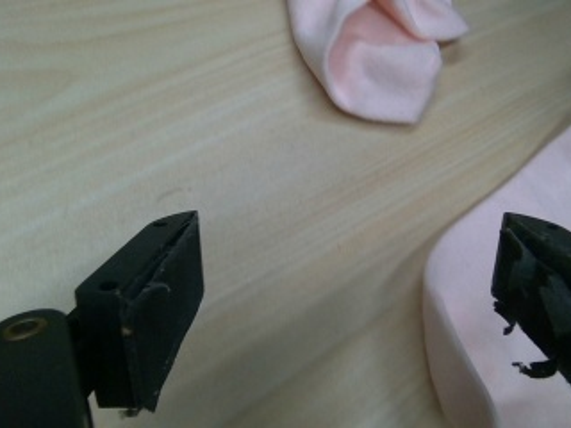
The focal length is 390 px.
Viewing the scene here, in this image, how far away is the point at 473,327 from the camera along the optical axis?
0.444 ft

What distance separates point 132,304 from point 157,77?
11.3 cm

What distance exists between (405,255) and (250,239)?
0.058m

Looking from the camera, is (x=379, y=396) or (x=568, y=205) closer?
(x=379, y=396)

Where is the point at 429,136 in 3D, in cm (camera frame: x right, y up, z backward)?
(6.3, 3.4, -16.5)

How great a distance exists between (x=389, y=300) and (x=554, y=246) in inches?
2.68

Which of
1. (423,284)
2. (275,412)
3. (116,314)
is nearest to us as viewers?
(116,314)

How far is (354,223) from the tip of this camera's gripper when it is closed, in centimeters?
3.2

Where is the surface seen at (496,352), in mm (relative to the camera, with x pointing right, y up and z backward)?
(76, -50, -133)

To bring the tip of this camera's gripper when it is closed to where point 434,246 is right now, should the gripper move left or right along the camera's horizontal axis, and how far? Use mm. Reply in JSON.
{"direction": "right", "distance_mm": 39}

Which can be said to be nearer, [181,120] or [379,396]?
[379,396]

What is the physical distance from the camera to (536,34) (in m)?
0.206

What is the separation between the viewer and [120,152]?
139mm

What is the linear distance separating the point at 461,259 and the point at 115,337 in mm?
124

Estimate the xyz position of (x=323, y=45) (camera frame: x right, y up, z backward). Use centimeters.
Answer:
(1.5, 6.6, -15.0)

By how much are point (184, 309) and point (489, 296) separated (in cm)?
11.3

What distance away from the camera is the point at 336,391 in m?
0.120

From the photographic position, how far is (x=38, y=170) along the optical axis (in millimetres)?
132

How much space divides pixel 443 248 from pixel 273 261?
66 mm

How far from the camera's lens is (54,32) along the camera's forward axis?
0.504 ft

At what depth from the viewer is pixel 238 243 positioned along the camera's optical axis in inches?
5.26

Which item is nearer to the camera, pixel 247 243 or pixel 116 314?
pixel 116 314

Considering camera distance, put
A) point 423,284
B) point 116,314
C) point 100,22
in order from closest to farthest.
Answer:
point 116,314, point 423,284, point 100,22

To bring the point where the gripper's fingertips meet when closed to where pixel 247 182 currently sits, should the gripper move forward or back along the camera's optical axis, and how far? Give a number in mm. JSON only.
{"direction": "forward", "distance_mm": 30}

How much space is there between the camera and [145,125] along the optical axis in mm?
145

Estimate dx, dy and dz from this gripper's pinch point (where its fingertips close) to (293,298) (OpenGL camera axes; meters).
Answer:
(-0.016, -0.021, -0.017)

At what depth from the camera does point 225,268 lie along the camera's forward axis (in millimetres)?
130
